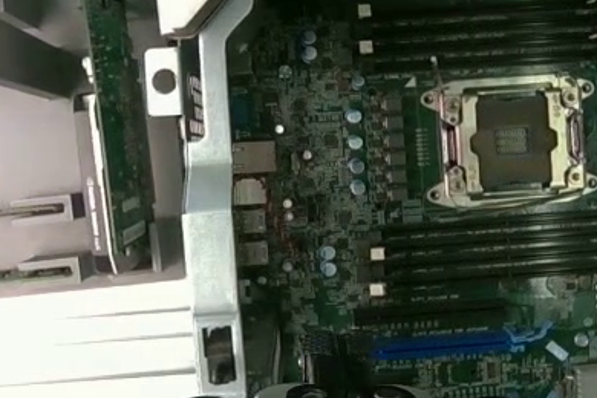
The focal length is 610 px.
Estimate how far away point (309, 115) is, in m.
0.354
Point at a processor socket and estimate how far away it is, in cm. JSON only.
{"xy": [510, 129], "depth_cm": 35.3}
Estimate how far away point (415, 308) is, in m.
0.354
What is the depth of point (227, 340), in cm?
20.6
